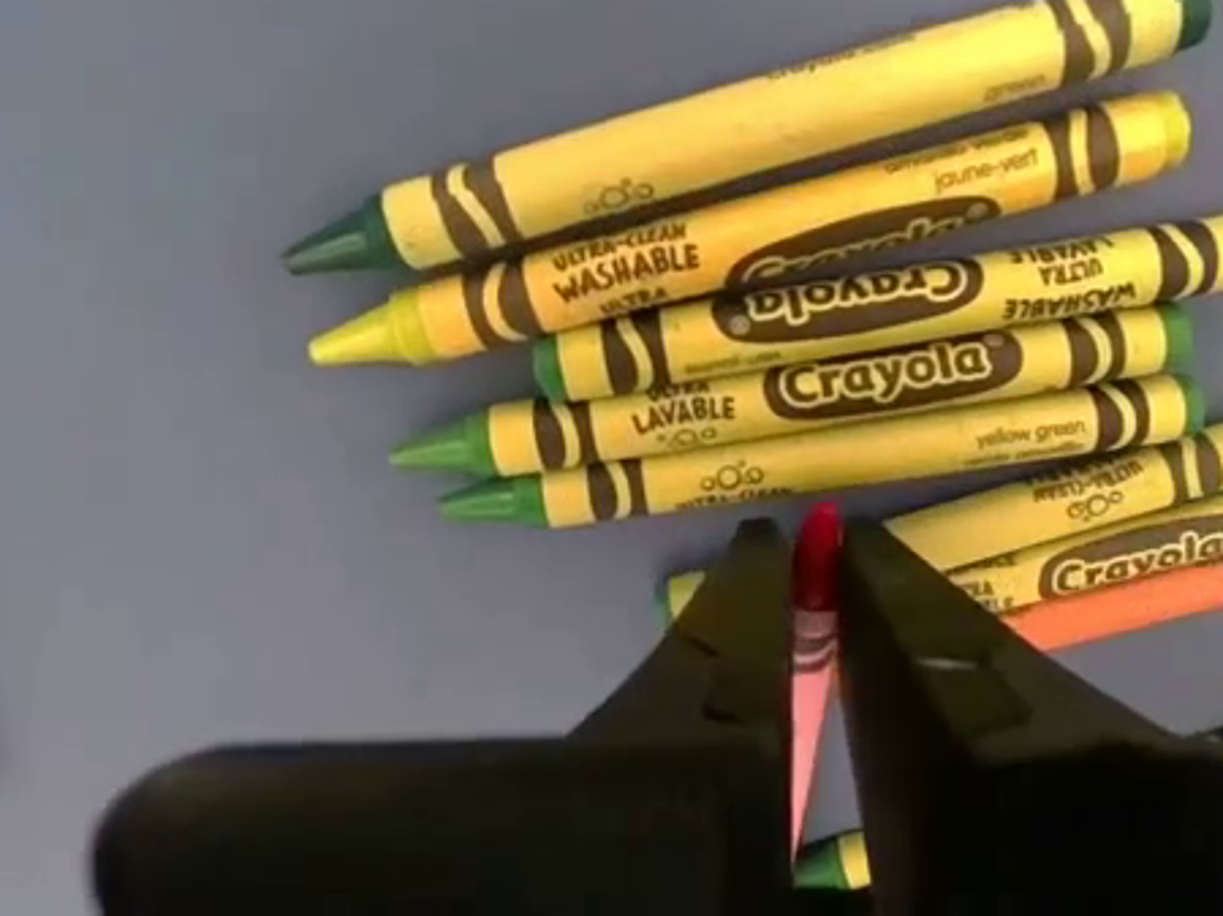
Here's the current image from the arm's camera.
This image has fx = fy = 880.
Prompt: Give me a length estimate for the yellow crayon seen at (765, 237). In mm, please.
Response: 97 mm, roughly.

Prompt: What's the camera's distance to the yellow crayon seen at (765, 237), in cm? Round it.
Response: It's about 9 cm away.

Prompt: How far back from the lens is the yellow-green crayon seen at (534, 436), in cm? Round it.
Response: Around 10 cm.

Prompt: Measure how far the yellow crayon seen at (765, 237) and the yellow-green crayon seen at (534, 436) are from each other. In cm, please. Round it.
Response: I'd say 4 cm.

